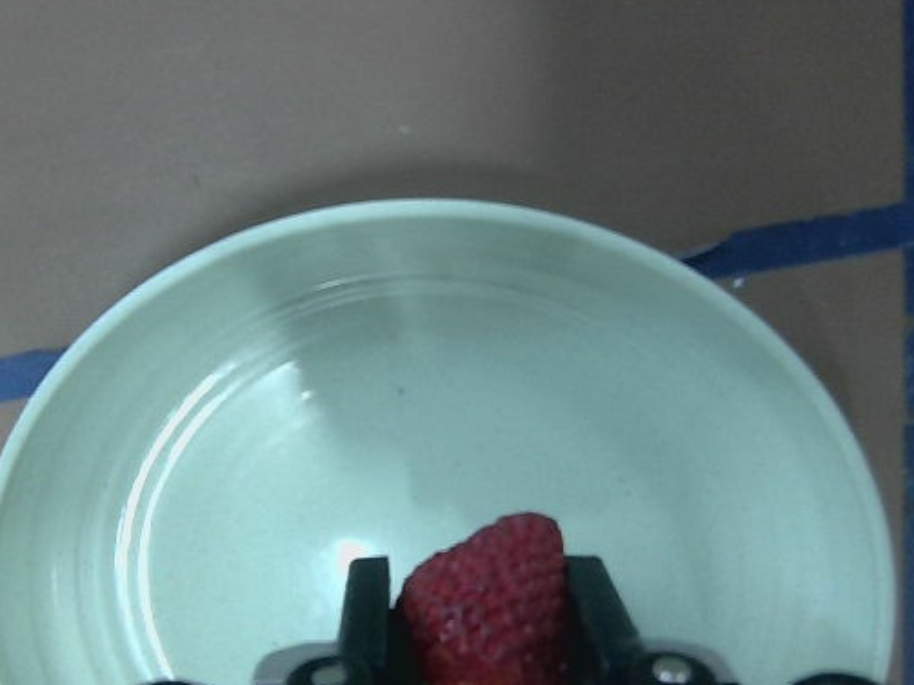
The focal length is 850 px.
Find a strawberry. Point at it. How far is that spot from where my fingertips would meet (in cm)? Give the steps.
Where the fingertips would meet: at (479, 604), depth ≈ 15.9 cm
Strawberry: at (482, 605), depth ≈ 13.7 cm
Ahead = object depth − fingertip depth = 13.7 − 15.9 = -2.2 cm
Right of the fingertips ≈ -0.1 cm
Down from the fingertips ≈ -0.5 cm
Straight-line distance = √(ahead² + right² + down²) = √((-2.2)² + (-0.1)² + (-0.5)²) = 2.3 cm
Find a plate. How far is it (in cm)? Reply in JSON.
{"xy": [373, 378], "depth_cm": 18.6}
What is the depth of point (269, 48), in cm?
16.9
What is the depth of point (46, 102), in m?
0.173
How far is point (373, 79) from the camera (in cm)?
17.1
